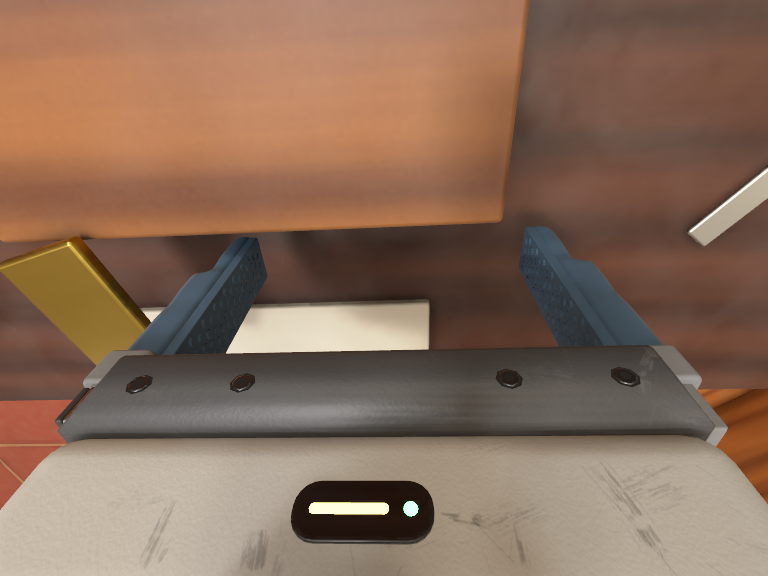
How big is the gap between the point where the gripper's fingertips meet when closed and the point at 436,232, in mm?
48

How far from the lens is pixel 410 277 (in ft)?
0.714

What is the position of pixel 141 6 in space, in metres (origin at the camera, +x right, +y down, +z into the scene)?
(-0.062, -0.072, 0.097)

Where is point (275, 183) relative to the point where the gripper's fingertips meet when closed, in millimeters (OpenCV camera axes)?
(-37, -18, -41)

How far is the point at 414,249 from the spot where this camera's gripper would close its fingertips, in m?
0.047

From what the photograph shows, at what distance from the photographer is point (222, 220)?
0.130m

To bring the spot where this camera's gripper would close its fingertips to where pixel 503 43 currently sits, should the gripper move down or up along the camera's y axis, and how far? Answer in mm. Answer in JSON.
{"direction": "up", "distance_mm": 49}

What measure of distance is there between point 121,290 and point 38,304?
32mm

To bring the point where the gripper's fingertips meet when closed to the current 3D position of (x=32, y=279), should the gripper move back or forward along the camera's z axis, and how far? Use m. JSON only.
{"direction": "back", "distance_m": 0.027}

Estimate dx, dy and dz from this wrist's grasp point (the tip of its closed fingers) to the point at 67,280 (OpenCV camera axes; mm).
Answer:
(-115, 13, -27)

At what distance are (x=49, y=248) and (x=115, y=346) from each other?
0.145ft

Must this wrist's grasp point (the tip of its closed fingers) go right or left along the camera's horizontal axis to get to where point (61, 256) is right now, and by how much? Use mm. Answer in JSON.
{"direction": "left", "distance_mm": 113}

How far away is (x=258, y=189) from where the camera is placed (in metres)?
0.123

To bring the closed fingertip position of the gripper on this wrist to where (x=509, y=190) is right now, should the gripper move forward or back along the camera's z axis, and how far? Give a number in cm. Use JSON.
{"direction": "forward", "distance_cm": 2.5}

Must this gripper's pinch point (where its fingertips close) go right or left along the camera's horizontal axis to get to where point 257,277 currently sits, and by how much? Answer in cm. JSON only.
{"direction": "left", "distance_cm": 5.6}

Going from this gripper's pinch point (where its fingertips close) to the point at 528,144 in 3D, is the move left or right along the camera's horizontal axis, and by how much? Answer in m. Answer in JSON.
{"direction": "right", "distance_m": 0.065}

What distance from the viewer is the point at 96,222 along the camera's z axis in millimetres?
132

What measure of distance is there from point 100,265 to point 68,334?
0.038m

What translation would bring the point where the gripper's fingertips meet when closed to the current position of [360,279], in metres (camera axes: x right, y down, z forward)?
(-0.016, 0.010, 0.056)

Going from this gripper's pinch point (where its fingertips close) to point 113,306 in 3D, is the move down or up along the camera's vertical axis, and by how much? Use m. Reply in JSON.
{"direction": "down", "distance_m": 0.022}
